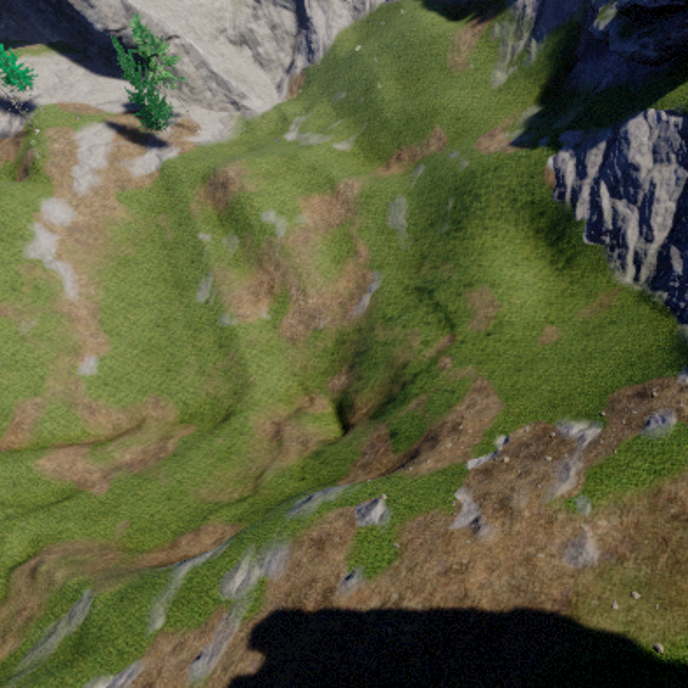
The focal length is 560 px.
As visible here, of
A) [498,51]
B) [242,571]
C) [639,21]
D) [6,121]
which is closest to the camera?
[242,571]

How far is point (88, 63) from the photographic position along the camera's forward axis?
2962 inches

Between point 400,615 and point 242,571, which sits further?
point 242,571

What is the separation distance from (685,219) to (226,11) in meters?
63.9

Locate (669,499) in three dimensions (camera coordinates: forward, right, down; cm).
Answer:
(1894, 1209, 581)

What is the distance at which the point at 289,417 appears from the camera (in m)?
43.6

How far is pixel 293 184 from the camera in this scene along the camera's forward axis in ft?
190

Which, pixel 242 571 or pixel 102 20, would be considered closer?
pixel 242 571

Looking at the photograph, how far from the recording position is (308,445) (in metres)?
39.9

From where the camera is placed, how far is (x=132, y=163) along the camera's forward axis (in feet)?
212

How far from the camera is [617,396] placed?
26.3m

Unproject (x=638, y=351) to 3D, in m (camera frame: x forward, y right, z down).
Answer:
(28.87, 16.28, 0.41)

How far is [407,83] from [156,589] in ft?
178

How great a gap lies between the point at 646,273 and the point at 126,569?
3540 cm

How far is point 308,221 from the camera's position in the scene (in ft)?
180

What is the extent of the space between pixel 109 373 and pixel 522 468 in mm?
38023

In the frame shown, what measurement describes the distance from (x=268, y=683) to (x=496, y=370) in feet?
68.9

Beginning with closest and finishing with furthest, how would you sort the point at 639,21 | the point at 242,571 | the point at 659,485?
the point at 659,485
the point at 242,571
the point at 639,21

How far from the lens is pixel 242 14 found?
75.2 meters

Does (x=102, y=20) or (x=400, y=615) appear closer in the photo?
(x=400, y=615)

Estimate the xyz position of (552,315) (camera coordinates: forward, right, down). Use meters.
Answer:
(35.79, 13.97, -1.82)

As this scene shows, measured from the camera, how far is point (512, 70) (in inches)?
2101

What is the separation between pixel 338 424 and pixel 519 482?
20.6 m
